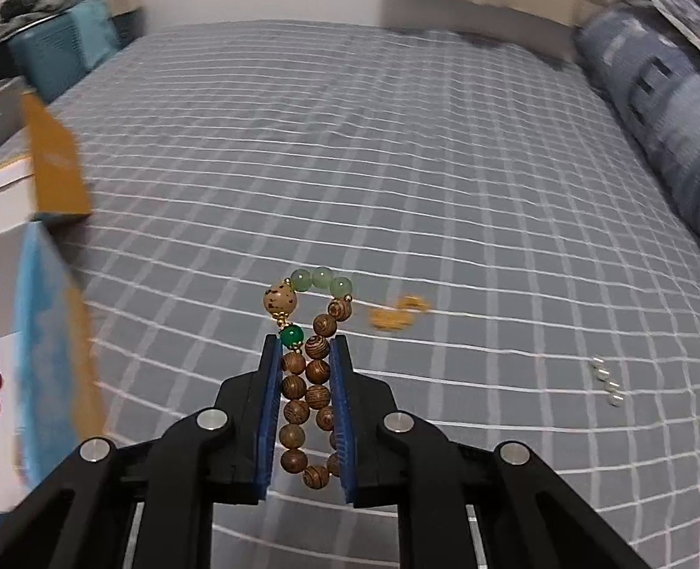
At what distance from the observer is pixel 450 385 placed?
29.7 cm

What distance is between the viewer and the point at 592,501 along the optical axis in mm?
222

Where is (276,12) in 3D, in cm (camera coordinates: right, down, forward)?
(-20.5, -82.8, 92.8)

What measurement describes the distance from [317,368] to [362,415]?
0.036 m

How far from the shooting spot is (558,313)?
350 millimetres

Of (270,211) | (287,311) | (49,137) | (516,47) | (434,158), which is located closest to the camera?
(287,311)

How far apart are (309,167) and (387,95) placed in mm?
320

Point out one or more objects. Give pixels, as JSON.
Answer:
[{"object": "brown wooden bead bracelet", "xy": [308, 396]}]

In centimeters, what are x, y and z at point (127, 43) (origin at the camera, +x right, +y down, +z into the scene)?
(-77.5, -85.2, 97.5)

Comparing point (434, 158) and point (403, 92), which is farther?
point (403, 92)

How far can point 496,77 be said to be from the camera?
76.2cm

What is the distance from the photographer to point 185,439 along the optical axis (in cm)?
6.6

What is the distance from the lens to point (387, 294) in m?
0.361

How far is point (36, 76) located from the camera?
662 millimetres

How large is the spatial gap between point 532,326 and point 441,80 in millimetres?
643

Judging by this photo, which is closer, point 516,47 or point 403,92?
point 403,92

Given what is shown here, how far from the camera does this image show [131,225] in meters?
0.410

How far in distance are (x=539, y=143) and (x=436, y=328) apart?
1.610 feet
